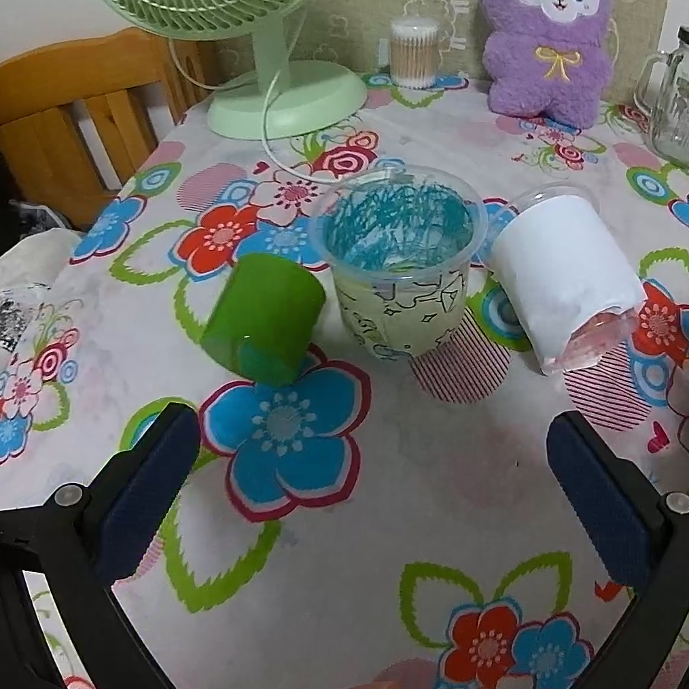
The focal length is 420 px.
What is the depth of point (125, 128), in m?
0.532
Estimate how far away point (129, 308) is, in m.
0.247
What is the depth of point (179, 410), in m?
0.102
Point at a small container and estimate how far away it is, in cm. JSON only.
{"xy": [413, 36], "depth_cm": 39.0}
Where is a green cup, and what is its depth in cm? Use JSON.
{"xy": [258, 330], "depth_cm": 17.8}
